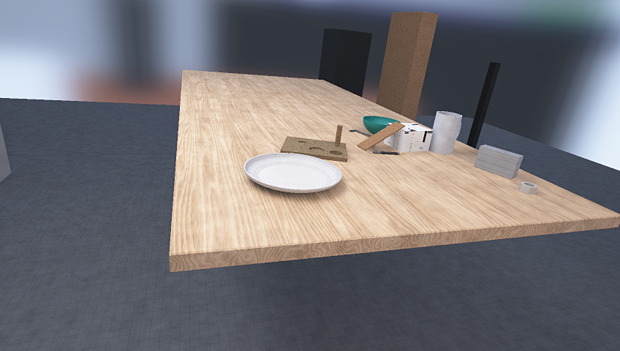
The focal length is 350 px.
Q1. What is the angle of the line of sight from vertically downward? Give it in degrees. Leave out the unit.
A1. 68

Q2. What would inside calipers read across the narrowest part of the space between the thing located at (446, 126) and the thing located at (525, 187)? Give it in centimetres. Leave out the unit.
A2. 22.9

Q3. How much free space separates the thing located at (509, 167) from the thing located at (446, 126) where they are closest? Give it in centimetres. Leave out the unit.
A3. 8.7

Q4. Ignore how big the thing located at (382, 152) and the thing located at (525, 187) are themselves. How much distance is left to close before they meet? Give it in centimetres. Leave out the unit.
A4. 28.0

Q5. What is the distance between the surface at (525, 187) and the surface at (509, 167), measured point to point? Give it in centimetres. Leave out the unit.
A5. 9.1

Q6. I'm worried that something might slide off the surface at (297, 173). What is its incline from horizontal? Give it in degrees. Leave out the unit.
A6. 0

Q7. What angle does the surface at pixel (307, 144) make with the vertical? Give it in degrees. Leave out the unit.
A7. 89

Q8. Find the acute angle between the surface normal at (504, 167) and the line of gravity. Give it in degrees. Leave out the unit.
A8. 90

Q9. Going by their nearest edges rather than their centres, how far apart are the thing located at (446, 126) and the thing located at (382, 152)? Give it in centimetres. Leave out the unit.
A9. 11.4

